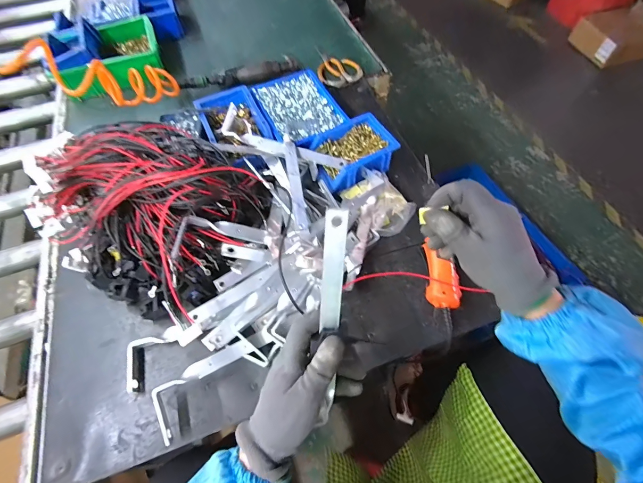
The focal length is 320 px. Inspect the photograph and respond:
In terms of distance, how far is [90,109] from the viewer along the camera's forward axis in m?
0.744

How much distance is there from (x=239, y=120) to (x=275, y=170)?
0.146 metres

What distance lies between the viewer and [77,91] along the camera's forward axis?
586mm

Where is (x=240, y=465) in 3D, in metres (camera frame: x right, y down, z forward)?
(-0.072, 0.200, 0.289)

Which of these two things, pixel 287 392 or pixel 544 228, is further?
pixel 544 228

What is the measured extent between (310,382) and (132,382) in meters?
0.310

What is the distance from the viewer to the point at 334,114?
0.655 m

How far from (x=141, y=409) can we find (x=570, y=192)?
1.880 metres

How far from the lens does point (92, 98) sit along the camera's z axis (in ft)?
2.526

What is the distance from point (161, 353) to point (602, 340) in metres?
0.534

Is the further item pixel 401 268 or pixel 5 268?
pixel 5 268

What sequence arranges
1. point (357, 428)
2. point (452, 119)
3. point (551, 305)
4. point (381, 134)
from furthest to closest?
1. point (452, 119)
2. point (357, 428)
3. point (381, 134)
4. point (551, 305)

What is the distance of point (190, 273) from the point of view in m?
0.499

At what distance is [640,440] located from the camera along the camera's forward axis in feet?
0.947

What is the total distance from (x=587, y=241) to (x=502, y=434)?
4.388 feet

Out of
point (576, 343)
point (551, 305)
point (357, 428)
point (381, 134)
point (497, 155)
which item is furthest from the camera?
point (497, 155)

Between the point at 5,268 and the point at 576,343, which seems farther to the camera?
the point at 5,268

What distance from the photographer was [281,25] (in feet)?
3.103

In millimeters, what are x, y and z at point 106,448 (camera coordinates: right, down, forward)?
(-283, 271, 426)

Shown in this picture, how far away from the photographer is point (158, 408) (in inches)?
16.34

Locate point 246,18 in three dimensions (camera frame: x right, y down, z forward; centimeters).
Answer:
(-22.5, -67.0, 97.3)

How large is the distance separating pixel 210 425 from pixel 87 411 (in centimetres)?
18.8

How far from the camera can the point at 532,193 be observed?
1.506 meters
